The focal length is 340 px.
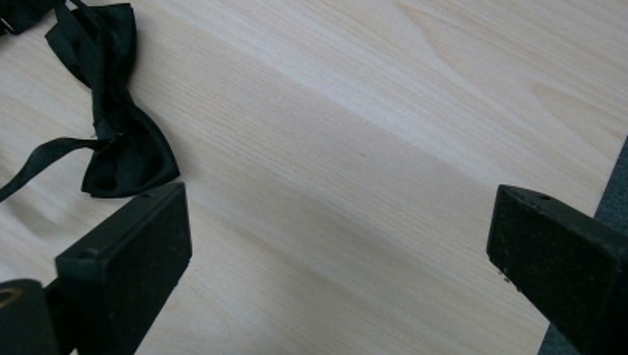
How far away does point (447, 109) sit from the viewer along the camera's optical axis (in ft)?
0.596

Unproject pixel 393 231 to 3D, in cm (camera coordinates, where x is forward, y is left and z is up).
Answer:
(17.1, -4.0, -2.7)

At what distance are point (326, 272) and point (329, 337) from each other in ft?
0.101

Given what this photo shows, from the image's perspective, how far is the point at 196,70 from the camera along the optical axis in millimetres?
177

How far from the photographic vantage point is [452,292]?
168 mm

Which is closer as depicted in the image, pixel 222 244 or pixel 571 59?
pixel 222 244

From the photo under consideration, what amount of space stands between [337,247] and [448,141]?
8.1cm

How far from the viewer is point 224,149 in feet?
0.565

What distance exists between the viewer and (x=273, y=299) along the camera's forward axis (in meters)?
0.164

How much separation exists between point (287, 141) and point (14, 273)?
14.6cm

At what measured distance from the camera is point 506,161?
179mm

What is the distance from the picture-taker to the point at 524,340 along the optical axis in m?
0.167

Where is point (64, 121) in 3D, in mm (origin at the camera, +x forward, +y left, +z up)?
(170, 129, 29)

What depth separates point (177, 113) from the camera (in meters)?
0.174

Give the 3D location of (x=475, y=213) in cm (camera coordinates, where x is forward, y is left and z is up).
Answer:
(17.4, -8.3, -1.8)

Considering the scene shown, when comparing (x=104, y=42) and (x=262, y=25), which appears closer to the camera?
(x=104, y=42)

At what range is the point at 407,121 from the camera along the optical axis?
7.06 inches

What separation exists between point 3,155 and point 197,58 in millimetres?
109

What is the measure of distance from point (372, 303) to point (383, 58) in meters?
0.128

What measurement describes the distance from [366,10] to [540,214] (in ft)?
0.498
